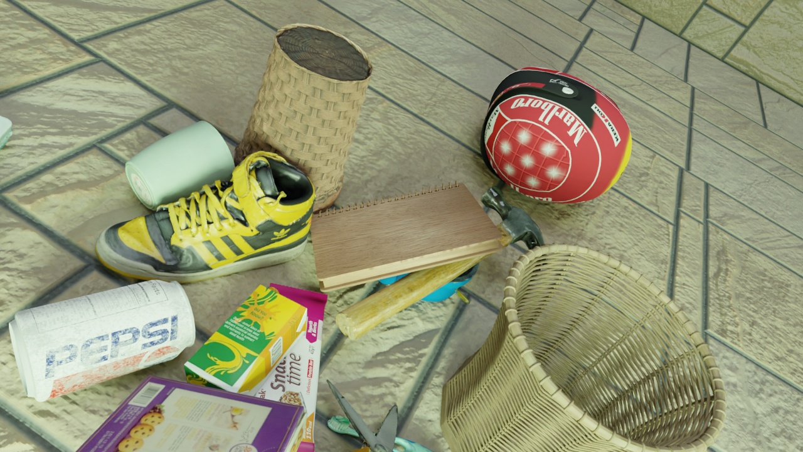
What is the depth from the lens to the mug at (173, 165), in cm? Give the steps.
Edges: (130, 187), (228, 146)
Physical size parallel to the image plane ≈ 12.8 cm
Apparent size = √((228 − 130)² + (187 − 146)²) = 106 px
Focal length ≈ 580 px
Depth = focal length × physical size ÷ apparent size = 580 × 12.8 ÷ 106 = 70.0 cm
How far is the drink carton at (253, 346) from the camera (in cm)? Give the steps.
Edges: (293, 300), (210, 386)
Physical size parallel to the image plane ≈ 11.9 cm
Apparent size = √((293 − 210)² + (386 − 300)²) = 120 px
Depth = focal length × physical size ÷ apparent size = 580 × 11.9 ÷ 120 = 57.5 cm
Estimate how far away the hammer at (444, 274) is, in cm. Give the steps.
Edges: (335, 321), (534, 221)
Physical size parallel to the image plane ≈ 26.8 cm
Apparent size = √((534 − 335)² + (321 − 221)²) = 223 px
Depth = focal length × physical size ÷ apparent size = 580 × 26.8 ÷ 223 = 69.7 cm
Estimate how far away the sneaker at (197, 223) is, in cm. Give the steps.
Edges: (118, 273), (308, 177)
Physical size parallel to the image plane ≈ 23.5 cm
Apparent size = √((308 − 118)² + (273 − 177)²) = 213 px
Depth = focal length × physical size ÷ apparent size = 580 × 23.5 ÷ 213 = 64.0 cm
